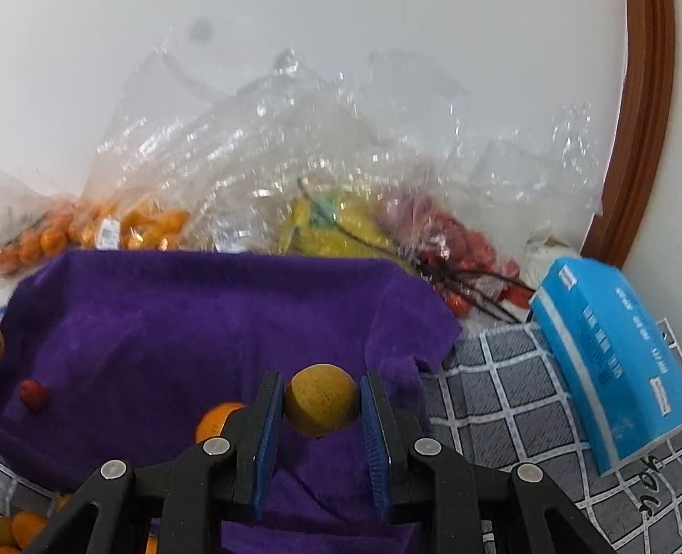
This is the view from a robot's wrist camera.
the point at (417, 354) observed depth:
0.21m.
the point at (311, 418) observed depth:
0.11m.
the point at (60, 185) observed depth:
0.37m.
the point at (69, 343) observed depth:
0.22m.
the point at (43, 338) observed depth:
0.22m.
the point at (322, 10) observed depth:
0.28m.
